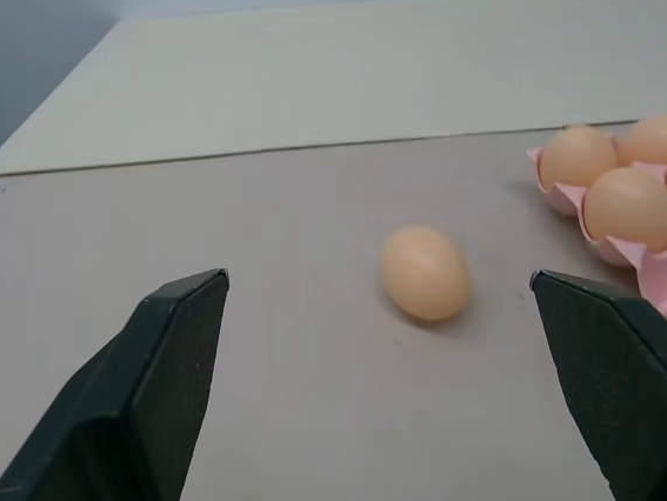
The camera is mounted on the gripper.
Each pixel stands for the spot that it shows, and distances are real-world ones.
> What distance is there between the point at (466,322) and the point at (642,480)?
Approx. 14.7cm
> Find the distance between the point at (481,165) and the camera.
Approx. 30.6cm
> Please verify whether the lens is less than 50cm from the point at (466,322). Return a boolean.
True
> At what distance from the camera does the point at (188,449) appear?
Approx. 7.6cm
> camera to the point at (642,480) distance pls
Approx. 6.6cm
